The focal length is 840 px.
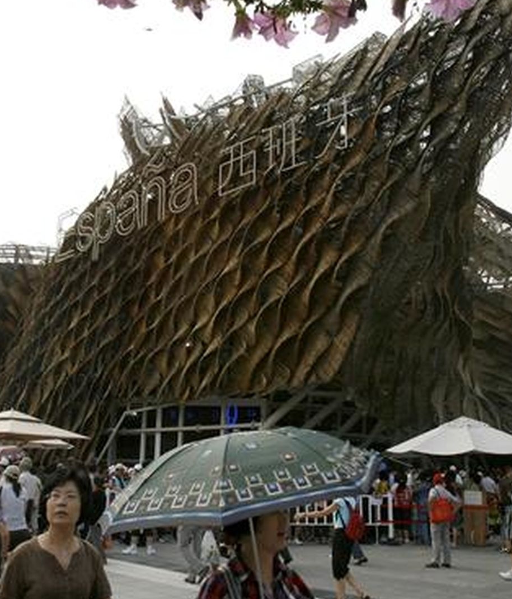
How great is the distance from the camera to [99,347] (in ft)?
113

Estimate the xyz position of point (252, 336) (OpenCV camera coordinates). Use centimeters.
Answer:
(-11, 124, 2814)

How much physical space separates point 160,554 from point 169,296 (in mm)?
15907

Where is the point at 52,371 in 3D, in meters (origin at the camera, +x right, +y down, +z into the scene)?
(-8.84, 3.11, 36.85)

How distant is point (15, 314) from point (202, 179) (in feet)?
66.6

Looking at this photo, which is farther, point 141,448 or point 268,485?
point 141,448

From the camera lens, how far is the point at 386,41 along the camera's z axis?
28948 millimetres

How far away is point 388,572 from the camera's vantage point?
568 inches

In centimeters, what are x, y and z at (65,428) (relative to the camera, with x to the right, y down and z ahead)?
(-786, 531, 3505)

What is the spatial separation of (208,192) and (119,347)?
24.2ft

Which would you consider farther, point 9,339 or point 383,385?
point 9,339

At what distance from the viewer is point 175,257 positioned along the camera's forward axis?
3212cm

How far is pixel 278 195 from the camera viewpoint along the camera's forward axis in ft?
94.0

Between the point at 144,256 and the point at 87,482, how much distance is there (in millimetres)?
29429

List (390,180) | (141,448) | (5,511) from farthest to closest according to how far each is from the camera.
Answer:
(141,448) > (390,180) > (5,511)

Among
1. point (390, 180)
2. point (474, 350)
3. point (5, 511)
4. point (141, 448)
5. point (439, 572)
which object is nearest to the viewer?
point (5, 511)

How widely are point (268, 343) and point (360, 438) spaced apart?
28.3 ft

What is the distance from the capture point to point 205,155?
32.2m

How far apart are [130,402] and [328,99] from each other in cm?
1379

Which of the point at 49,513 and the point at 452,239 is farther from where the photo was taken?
the point at 452,239

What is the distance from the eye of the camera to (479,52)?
2649 centimetres

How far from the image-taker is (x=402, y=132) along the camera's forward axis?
2707cm

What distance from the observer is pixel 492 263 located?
1670 inches
